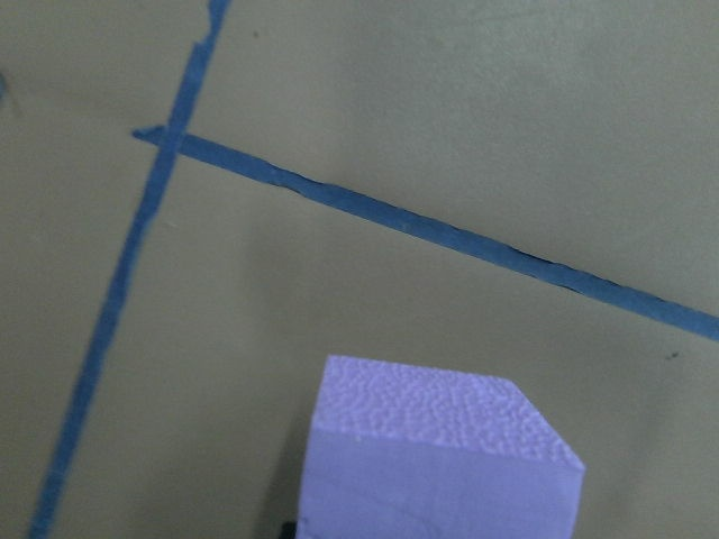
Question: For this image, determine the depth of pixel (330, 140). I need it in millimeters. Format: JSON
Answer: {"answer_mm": 236}

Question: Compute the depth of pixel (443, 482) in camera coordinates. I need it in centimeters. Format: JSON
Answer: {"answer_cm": 12.5}

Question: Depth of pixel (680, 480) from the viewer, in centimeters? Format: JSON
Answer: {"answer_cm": 22.9}

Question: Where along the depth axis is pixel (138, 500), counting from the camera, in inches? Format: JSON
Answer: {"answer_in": 9.4}

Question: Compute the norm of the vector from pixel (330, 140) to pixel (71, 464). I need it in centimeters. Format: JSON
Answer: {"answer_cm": 19.1}

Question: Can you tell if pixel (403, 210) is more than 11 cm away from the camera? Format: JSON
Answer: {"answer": true}

